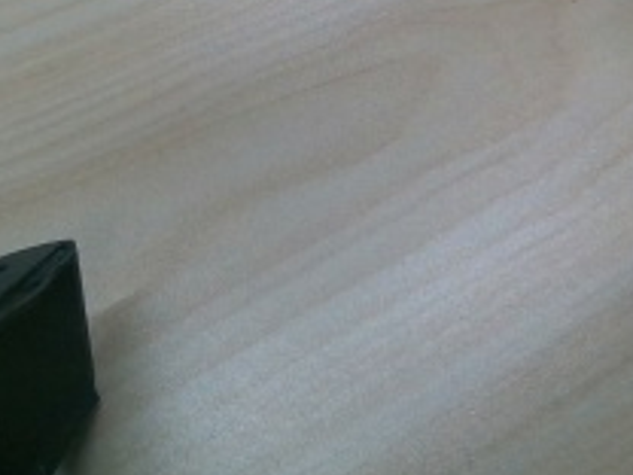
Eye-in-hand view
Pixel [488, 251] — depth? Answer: 11.0 cm.
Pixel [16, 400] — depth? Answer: 7.0 cm.
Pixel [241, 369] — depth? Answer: 10.3 cm.
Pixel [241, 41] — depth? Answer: 12.9 cm.
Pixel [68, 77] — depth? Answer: 12.6 cm.
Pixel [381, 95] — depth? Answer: 12.3 cm.
